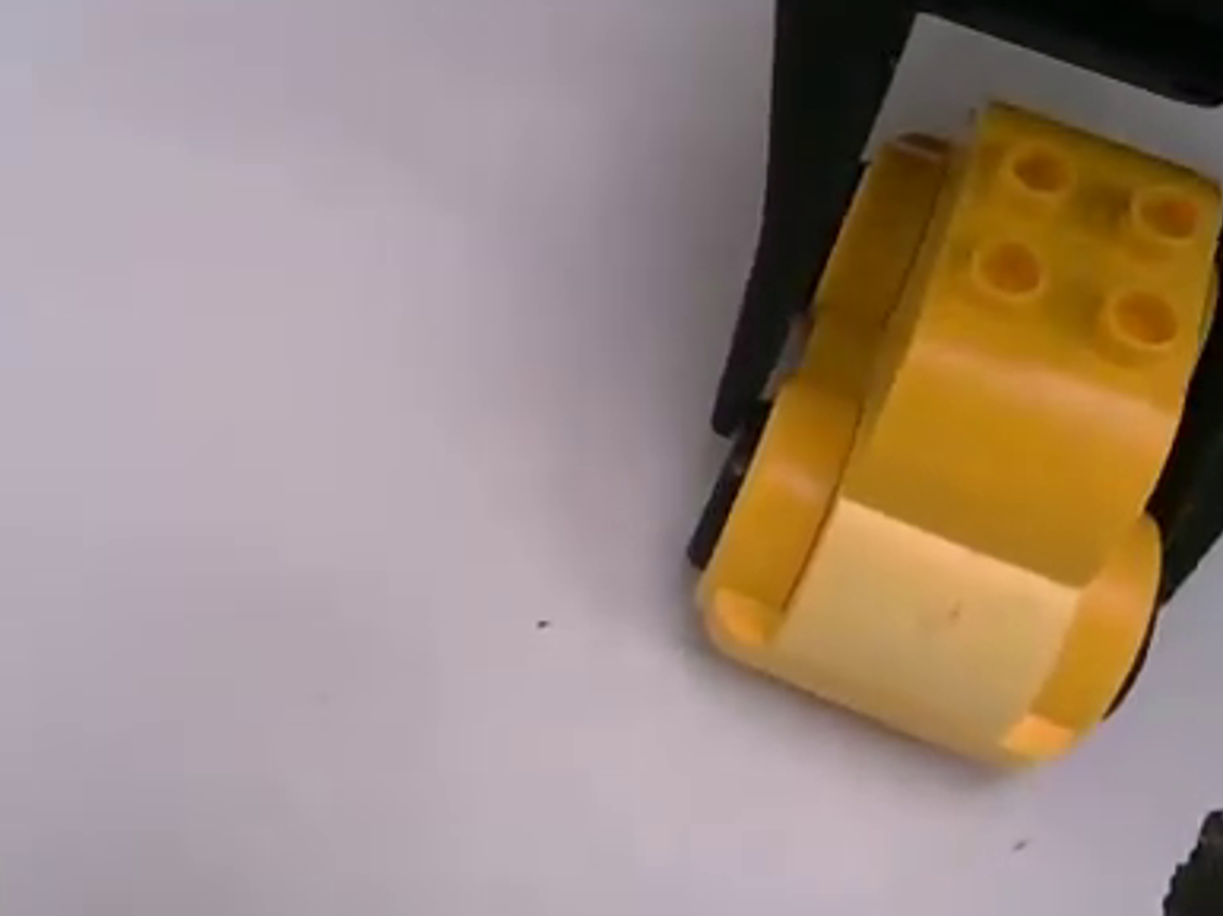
<question>For the yellow block near (936, 559), is its width over 12 cm? Format: JSON</question>
<answer>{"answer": false}</answer>
<question>What's the camera depth reading for the yellow block near (936, 559) in centimetres? Roughly is fine. Format: JSON</question>
<answer>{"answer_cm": 16}</answer>
<question>Guess the length of the yellow block near (936, 559). Give it in centimetres. Roughly is fine. Format: JSON</question>
<answer>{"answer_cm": 8}</answer>
